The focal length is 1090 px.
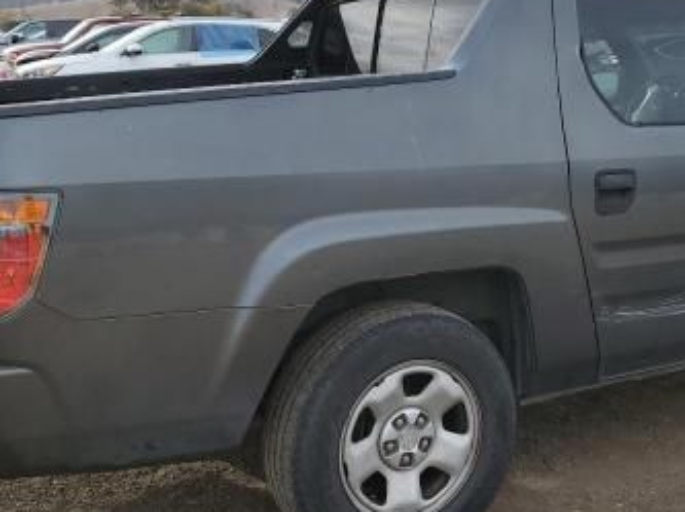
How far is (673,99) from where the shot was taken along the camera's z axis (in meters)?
3.62

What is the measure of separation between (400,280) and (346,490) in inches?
25.0

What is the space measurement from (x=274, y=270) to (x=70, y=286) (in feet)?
1.66

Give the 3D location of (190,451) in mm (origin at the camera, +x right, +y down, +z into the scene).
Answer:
(-406, 526, 2983)

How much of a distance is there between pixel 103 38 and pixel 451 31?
15.6 metres

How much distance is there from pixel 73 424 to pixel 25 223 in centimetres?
53

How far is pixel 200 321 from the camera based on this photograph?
287 cm

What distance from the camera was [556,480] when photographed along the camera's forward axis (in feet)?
12.5

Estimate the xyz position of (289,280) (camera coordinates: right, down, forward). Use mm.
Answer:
(-139, 66, 2920)

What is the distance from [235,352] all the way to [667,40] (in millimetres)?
1893

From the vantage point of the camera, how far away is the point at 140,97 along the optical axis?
9.25 feet

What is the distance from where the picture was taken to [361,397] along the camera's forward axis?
3.04 meters

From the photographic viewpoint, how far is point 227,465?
395 cm

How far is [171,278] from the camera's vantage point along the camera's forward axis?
282cm

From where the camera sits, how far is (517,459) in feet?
13.1

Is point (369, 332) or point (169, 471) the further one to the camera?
point (169, 471)

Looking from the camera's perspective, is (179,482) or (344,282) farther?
(179,482)

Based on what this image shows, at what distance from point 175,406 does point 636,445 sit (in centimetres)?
198

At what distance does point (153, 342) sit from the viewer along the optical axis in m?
2.85

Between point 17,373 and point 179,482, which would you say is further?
point 179,482

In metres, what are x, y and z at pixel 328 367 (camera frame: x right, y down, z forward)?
(-0.04, 0.30, 2.99)
